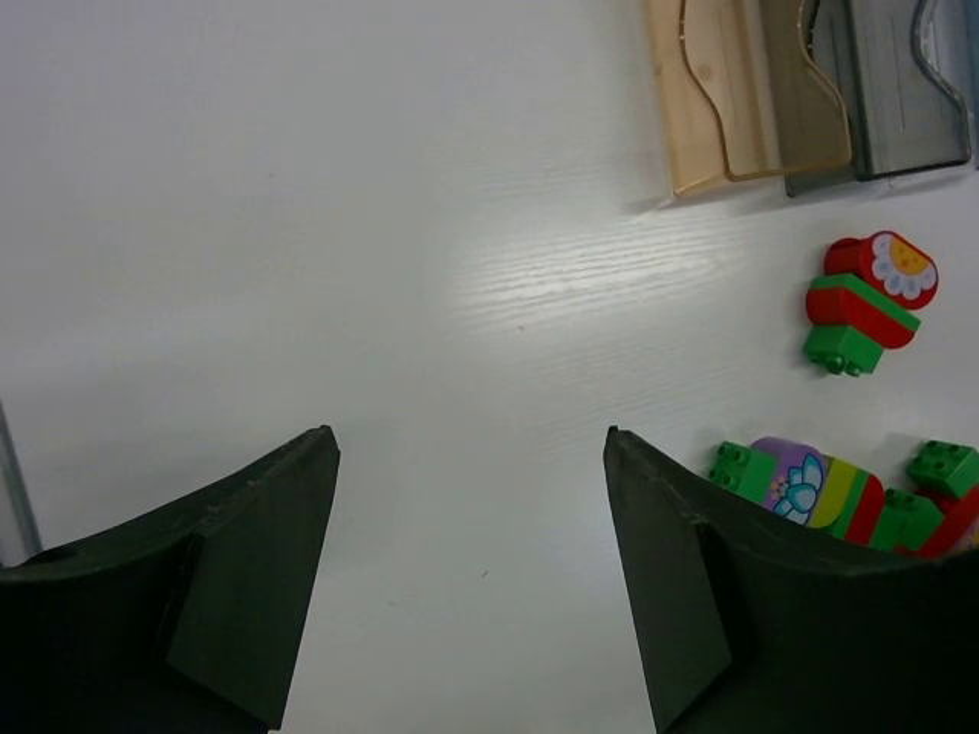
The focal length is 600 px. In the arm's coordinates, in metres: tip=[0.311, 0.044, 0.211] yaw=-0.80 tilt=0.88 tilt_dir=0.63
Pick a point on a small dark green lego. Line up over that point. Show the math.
Small dark green lego: at (943, 467)
Going straight down, the gripper lands at: (422, 397)
Offset right in the image ≈ 0.350 m
Offset up in the image ≈ -0.051 m
Image right, in the arm's axes = (cos(yaw), sin(yaw)) = (cos(-0.80), sin(-0.80)) = (0.697, -0.717)
Image up, in the arm's axes = (-sin(yaw), cos(yaw)) = (0.717, 0.697)
Move = offset right · image right + offset up · image up = 0.350 · (0.697, -0.717) + (-0.051) · (0.717, 0.697) = (0.207, -0.286) m
Target = tip + move = (0.311, 0.044) + (0.207, -0.286) = (0.518, -0.242) m
Length of the move = √(0.207² + (-0.286)²) = 0.353 m
Lined up to begin with (within 0.02 m)? 0.353 ≥ 0.02, so no
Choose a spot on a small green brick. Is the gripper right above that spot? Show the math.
Small green brick: at (837, 347)
Going straight down, the gripper lands at: (422, 397)
Offset right in the image ≈ 0.258 m
Offset up in the image ≈ 0.029 m
Image right, in the arm's axes = (cos(yaw), sin(yaw)) = (cos(-0.80), sin(-0.80)) = (0.697, -0.717)
Image up, in the arm's axes = (-sin(yaw), cos(yaw)) = (0.717, 0.697)
Move = offset right · image right + offset up · image up = 0.258 · (0.697, -0.717) + 0.029 · (0.717, 0.697) = (0.201, -0.165) m
Target = tip + move = (0.311, 0.044) + (0.201, -0.165) = (0.512, -0.121) m
Length of the move = √(0.201² + (-0.165)²) = 0.260 m
Lined up (within 0.02 m)? 0.260 ≥ 0.02, so no
